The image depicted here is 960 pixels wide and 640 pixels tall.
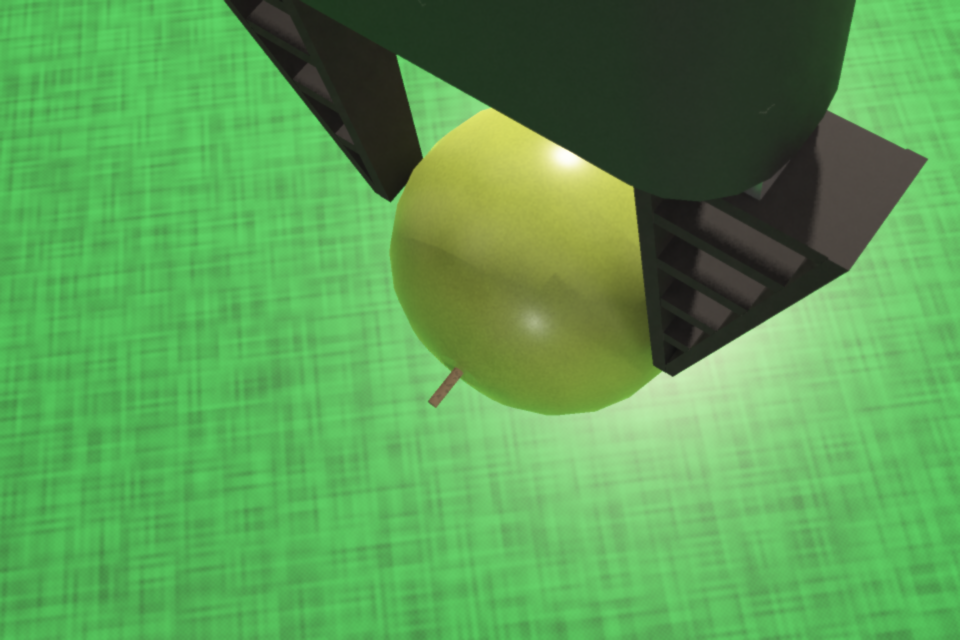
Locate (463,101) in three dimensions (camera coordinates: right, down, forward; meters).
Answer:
(-0.007, -0.095, 0.536)

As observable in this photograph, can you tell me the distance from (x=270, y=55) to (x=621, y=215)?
82mm

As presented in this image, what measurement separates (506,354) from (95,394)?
0.258 m

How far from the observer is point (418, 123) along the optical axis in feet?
1.741

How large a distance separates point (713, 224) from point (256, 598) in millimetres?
286

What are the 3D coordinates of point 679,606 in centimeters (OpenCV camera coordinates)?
(6.9, 10.0, 43.0)

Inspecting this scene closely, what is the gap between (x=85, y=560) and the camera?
0.443 m

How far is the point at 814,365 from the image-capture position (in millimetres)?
473

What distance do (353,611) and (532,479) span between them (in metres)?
0.080

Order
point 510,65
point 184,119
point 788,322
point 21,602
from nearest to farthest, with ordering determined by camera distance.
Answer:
point 510,65 < point 21,602 < point 788,322 < point 184,119

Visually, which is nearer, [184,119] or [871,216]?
[871,216]

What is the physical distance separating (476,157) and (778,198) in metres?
0.099

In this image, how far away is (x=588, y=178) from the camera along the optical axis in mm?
260

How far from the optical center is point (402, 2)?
174mm

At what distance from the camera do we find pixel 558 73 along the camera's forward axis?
6.35 inches

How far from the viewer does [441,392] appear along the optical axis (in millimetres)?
282

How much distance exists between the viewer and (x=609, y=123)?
163 millimetres

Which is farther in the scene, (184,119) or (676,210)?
(184,119)

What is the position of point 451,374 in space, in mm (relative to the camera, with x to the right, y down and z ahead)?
(-7, 13, 284)

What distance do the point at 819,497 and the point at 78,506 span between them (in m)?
0.270

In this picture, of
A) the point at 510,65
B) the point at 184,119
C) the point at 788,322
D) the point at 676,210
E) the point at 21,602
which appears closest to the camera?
the point at 510,65

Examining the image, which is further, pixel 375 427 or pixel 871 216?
pixel 375 427

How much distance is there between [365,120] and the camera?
269mm
